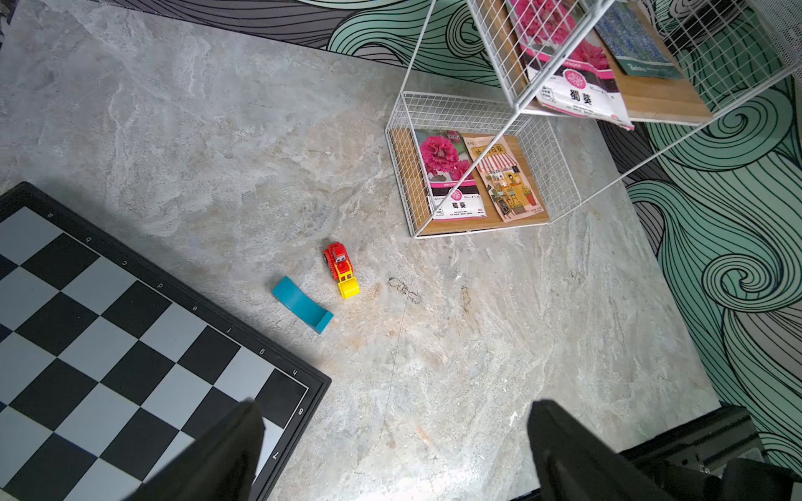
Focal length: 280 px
Give the straight-line distance between the chessboard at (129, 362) and the tool tip. (in centimeters) Leave out the unit. 30.2
Tell me the along-axis distance from the gripper's tips to the red-yellow toy vehicle. (in centimeters) Leave out the unit. 26.9
The red-yellow toy vehicle is on the left or the right of the end effector? left
